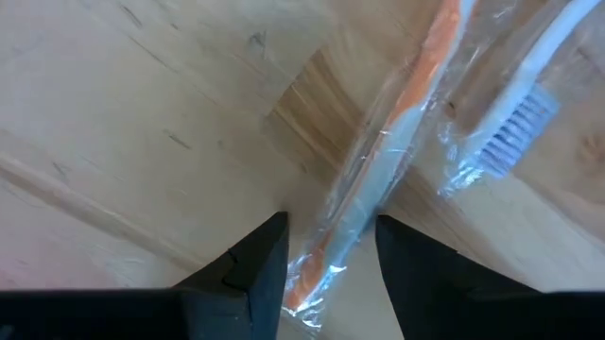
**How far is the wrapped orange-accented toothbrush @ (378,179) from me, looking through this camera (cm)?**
The camera is 10.2 centimetres from the wrapped orange-accented toothbrush @ (378,179).

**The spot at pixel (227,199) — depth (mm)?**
About 103 millimetres from the camera.

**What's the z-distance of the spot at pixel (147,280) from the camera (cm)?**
About 11.2 centimetres.

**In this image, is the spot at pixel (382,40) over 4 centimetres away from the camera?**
Yep

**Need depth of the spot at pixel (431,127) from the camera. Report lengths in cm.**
About 9.9 centimetres.

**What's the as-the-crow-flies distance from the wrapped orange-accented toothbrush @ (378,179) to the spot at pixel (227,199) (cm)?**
My estimate is 5.1 centimetres.

